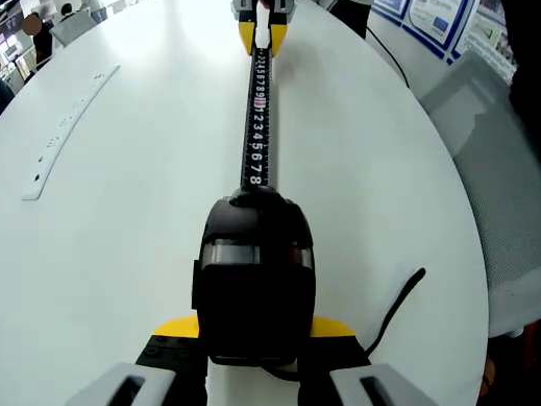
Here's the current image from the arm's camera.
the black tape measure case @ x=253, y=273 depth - 0.072 meters.
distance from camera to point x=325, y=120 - 0.245 meters.
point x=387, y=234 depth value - 0.183 meters.
